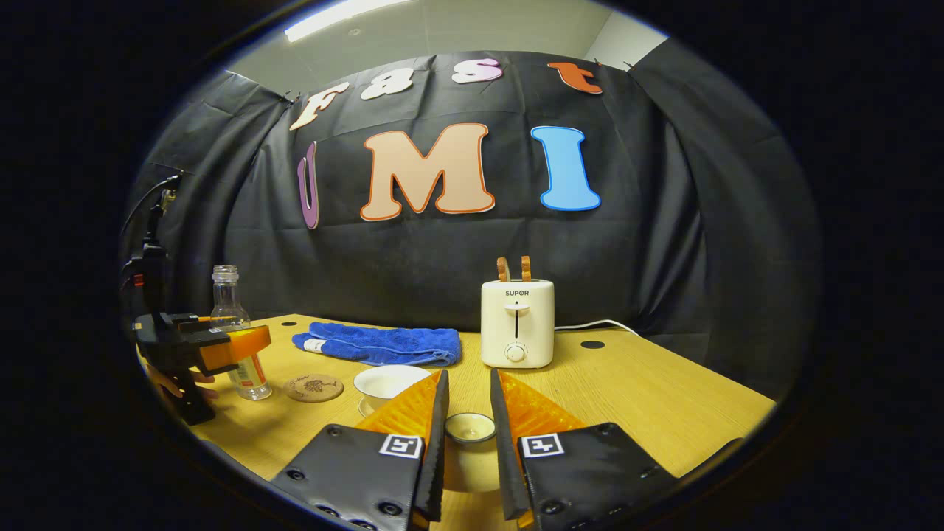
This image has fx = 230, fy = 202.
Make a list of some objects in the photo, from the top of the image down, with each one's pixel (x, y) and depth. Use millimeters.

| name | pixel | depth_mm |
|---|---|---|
| orange letter | [455, 155] | 587 |
| blue letter | [568, 189] | 564 |
| white toaster | [517, 316] | 374 |
| blue towel | [437, 347] | 428 |
| white bowl | [378, 385] | 222 |
| round wooden coaster | [310, 388] | 249 |
| white bowl | [467, 428] | 97 |

